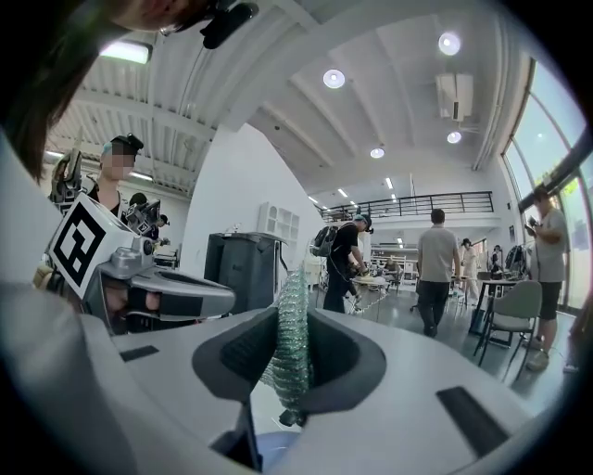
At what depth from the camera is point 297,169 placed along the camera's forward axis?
6472mm

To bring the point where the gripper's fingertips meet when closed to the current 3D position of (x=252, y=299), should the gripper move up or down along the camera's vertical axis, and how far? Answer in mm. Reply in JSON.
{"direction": "down", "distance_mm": 451}

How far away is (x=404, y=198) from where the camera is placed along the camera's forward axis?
14.060ft

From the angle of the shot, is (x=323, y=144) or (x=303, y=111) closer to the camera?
(x=303, y=111)

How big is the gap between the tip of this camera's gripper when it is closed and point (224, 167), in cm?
166.0

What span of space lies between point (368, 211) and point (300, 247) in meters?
3.807

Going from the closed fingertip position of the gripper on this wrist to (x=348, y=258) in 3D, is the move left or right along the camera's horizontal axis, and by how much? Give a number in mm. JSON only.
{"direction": "right", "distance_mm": 651}

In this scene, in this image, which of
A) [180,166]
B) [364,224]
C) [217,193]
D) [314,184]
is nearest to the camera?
[217,193]

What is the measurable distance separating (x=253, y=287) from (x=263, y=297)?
15.6 cm

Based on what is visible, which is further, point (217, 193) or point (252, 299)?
point (217, 193)

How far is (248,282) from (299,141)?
221.72 inches

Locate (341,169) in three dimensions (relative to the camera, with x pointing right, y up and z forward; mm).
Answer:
(2210, 3337, 5904)

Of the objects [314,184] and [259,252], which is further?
[314,184]

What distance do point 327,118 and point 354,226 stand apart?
14.915ft

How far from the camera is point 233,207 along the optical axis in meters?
2.149

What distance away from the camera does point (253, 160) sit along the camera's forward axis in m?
2.424

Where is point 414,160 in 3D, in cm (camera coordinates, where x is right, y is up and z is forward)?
(473.7, 313.6, 400.5)

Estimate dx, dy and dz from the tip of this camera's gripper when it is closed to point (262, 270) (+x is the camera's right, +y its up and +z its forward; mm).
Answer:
(-273, -212, 1100)

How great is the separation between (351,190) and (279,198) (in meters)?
5.407

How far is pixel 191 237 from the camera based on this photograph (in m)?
1.177

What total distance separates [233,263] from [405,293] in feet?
15.635

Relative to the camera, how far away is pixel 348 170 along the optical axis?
5702 mm

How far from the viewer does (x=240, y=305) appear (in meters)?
1.103

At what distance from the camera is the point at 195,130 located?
129.3 centimetres

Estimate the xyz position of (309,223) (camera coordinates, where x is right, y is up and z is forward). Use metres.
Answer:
(0.417, 0.464, 3.648)

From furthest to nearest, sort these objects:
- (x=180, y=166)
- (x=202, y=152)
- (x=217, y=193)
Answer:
(x=180, y=166)
(x=202, y=152)
(x=217, y=193)

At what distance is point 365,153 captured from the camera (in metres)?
5.106
